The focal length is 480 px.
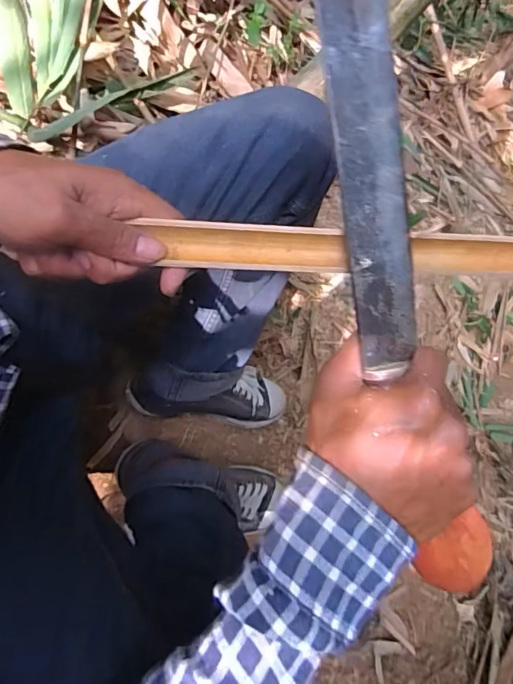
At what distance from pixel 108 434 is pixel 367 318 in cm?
50.4

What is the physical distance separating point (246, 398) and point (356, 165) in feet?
1.759

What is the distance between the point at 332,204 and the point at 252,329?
0.595m

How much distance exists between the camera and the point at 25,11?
2.116ft

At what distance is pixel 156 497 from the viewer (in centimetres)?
60.6

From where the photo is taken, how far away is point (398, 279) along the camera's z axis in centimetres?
28.4

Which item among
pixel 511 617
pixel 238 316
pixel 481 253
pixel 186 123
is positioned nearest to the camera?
pixel 481 253

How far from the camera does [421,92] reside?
1627 millimetres

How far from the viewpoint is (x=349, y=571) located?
0.267m

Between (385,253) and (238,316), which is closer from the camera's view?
(385,253)

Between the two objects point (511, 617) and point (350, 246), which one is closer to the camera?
point (350, 246)

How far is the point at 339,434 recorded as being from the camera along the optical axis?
0.900ft

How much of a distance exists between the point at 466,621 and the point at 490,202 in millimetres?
1304

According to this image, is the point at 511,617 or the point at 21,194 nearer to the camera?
the point at 21,194

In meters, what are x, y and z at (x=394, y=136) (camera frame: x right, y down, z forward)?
(0.084, -0.125, 0.266)

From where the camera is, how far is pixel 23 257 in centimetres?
28.5

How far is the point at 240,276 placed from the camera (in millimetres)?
578

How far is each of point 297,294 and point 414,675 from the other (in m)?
0.670

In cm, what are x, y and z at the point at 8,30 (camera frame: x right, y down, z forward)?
(-35.0, -44.2, 64.2)

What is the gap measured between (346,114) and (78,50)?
50.0cm

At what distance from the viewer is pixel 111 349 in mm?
490

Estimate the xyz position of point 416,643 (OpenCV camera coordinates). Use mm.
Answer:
(246, 435, 798)

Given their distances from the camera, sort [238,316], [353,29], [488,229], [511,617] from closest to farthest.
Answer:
[353,29] < [238,316] < [511,617] < [488,229]
